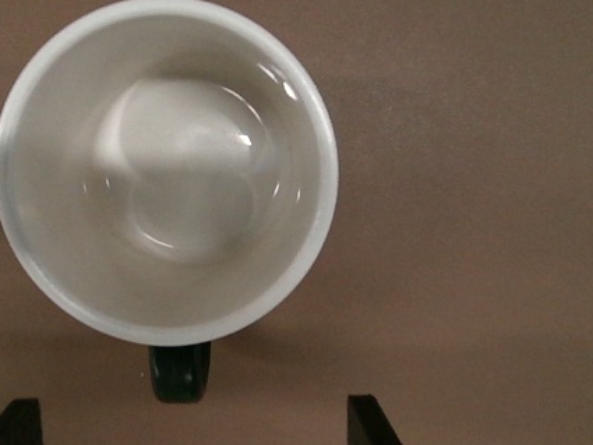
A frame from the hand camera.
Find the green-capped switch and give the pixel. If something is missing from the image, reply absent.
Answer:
absent
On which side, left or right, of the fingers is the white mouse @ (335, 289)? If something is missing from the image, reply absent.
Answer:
absent
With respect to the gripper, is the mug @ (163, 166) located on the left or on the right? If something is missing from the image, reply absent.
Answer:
left
